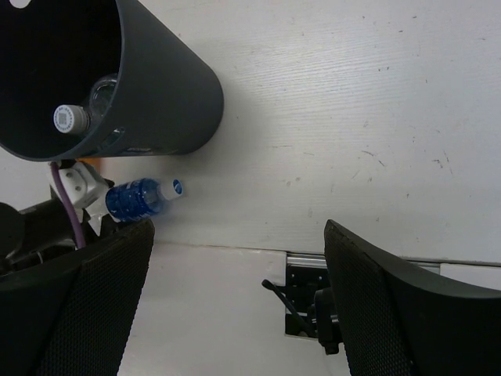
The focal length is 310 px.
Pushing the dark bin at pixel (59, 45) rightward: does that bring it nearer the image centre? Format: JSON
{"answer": "yes"}
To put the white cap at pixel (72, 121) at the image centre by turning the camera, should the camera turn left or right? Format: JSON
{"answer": "left"}
